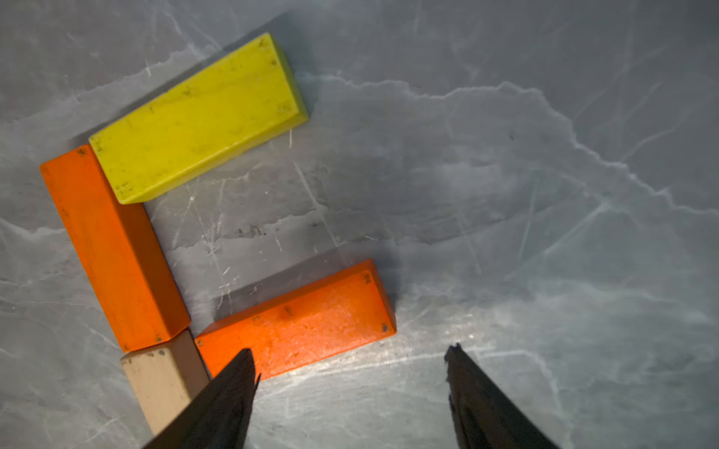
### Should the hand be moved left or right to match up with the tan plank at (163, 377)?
Left.

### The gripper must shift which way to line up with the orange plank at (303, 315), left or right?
Left.

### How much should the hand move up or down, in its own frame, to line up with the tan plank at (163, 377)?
Down by 3.1 centimeters.

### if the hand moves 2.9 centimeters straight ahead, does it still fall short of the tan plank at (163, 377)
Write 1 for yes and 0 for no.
0

